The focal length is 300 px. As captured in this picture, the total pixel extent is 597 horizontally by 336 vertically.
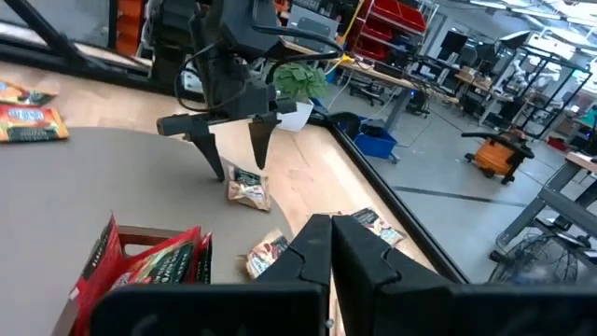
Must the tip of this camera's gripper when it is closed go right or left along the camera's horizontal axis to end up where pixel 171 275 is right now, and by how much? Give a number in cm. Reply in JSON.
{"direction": "left", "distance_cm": 8.4}

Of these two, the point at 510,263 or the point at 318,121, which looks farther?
the point at 510,263

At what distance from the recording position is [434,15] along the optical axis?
453.7cm

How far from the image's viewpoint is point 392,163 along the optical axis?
2.84m

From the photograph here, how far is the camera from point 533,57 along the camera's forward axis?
419.3 cm

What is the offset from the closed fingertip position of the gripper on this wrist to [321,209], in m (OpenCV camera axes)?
(0.020, 0.040, 0.329)

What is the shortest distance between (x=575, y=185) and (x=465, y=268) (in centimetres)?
120.9

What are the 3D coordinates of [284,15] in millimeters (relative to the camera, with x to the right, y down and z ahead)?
(-111, -1052, 2051)

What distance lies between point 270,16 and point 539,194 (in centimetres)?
256.5

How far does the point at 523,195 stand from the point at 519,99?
5.691 feet

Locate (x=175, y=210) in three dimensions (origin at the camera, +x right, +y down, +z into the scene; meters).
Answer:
(-0.140, 0.046, 0.338)

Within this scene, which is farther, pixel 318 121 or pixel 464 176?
pixel 464 176

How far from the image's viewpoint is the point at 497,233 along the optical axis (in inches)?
93.28

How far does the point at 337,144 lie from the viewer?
66.6cm

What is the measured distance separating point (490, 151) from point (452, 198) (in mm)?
1324

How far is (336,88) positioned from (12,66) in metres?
3.40

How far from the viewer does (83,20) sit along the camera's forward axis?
238.8 centimetres

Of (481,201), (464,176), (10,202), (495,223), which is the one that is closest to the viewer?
(10,202)

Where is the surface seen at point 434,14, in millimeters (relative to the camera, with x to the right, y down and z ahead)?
(2017, -2333, 4504)

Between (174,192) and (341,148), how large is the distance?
0.39m

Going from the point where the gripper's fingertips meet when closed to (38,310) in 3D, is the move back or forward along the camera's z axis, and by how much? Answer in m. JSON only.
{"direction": "forward", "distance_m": 0.103}

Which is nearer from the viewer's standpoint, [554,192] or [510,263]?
[510,263]

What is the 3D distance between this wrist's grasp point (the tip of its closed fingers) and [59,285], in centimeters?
24.2

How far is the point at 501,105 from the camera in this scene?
4443 mm

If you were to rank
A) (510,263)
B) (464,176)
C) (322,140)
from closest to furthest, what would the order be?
(322,140), (510,263), (464,176)

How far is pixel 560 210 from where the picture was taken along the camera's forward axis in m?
2.03

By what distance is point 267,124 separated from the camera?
16.09 inches
